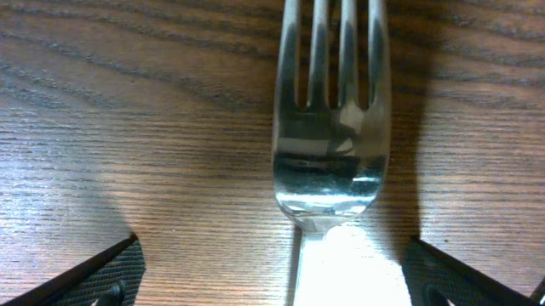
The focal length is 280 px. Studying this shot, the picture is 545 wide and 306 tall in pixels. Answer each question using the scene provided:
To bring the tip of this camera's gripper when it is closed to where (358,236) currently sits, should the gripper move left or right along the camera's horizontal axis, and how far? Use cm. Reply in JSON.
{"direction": "right", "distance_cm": 3.0}

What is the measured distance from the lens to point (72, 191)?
0.086 metres

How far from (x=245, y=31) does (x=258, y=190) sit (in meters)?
0.045

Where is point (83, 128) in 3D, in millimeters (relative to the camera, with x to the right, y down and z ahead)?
(-53, -7, 78)

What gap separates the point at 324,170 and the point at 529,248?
0.088m

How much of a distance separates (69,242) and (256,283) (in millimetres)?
67

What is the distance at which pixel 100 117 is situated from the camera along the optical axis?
7.6cm

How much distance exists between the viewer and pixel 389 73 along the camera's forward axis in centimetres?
6.6

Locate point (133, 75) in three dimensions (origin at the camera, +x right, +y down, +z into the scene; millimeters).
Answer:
(-36, -20, 72)

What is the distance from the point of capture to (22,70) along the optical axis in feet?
0.234

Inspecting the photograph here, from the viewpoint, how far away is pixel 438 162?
0.081 meters

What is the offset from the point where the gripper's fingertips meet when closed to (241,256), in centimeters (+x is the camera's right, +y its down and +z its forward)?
(-1.0, 0.2, 0.2)

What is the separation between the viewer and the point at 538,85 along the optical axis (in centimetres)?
7.2

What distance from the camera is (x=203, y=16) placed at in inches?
2.59

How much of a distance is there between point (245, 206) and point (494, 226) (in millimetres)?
83

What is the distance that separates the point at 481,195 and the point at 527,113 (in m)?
0.027

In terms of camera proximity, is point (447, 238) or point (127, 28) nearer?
point (127, 28)

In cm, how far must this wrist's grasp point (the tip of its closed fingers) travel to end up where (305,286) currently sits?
2.2

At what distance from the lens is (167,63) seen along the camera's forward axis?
0.070 m

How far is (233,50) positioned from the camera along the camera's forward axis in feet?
0.226

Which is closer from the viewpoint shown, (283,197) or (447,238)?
(283,197)

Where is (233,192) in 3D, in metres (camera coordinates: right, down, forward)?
(-0.011, 0.013, 0.086)

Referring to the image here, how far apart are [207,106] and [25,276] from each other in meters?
0.098
